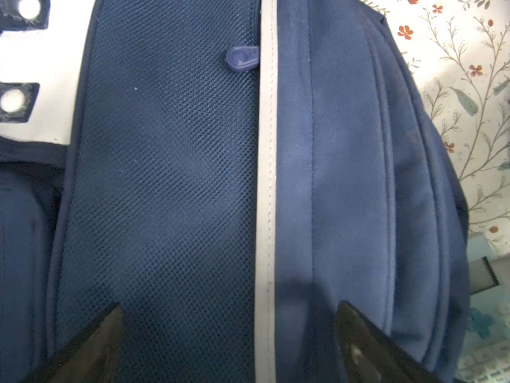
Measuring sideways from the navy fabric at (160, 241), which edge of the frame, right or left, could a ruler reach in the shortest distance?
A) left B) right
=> A
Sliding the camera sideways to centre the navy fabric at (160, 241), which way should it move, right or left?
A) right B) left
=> B
